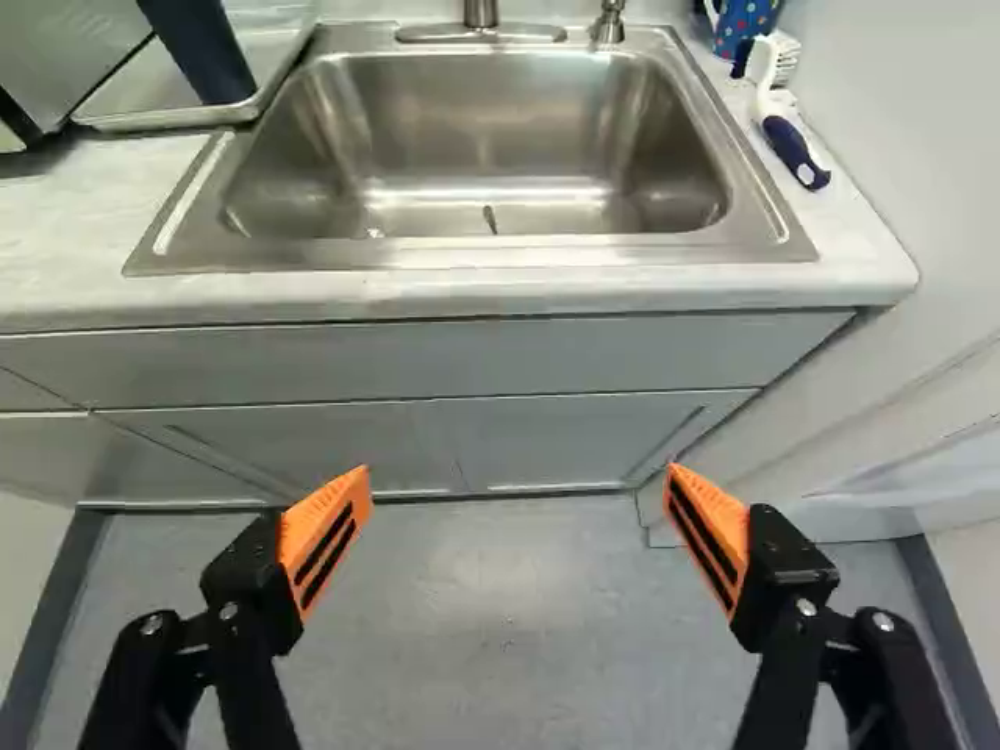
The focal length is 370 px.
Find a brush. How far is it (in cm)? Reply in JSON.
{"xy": [791, 132], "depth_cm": 39.5}
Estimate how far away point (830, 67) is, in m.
0.414
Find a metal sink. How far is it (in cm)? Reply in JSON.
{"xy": [500, 141], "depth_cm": 63.5}
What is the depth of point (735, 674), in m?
0.888
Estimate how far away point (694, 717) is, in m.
0.847
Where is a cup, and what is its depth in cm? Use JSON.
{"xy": [199, 49], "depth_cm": 39.3}
